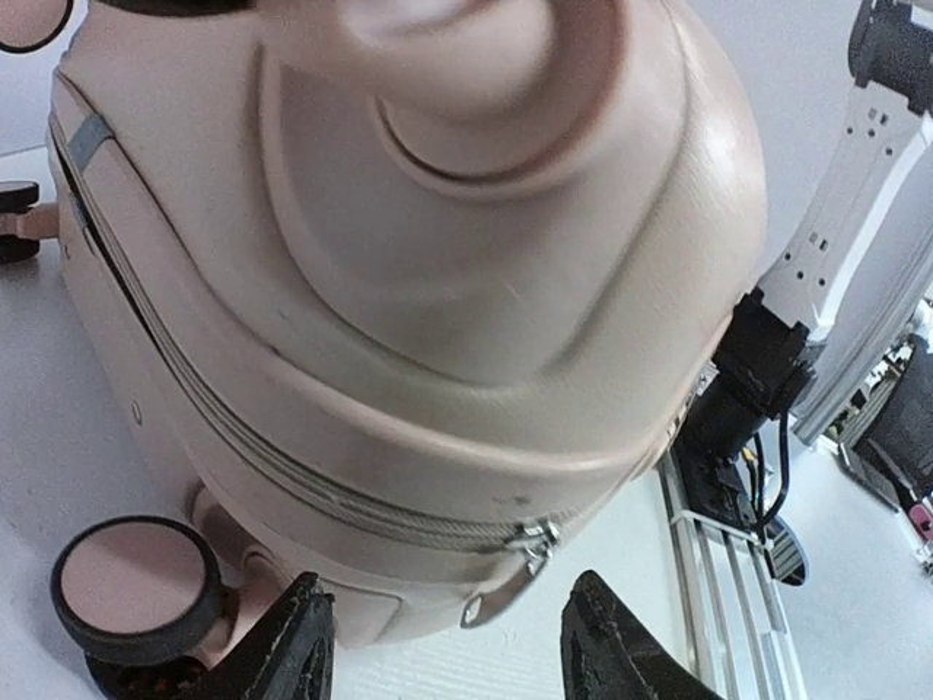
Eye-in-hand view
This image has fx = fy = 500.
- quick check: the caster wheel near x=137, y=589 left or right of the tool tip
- left
